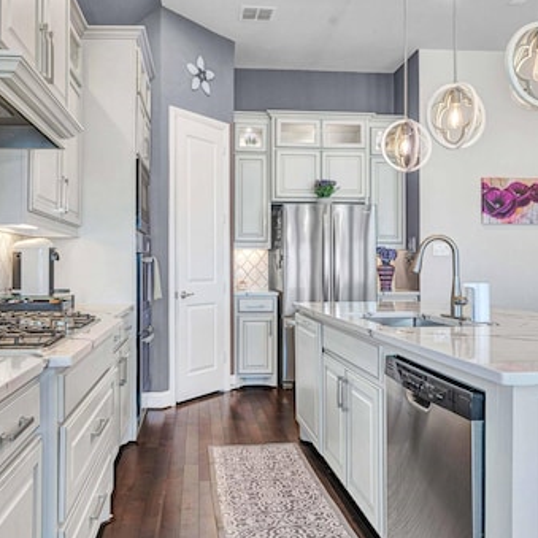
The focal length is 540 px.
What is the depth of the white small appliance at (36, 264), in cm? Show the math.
Edge pixels: (37, 238), (37, 297)
True size ~ 31.4 cm
Size in the image = 297 - 238 = 59 px
Depth = focal length * true size / size in the image = 540 * 31.4 / 59 = 287.4 cm
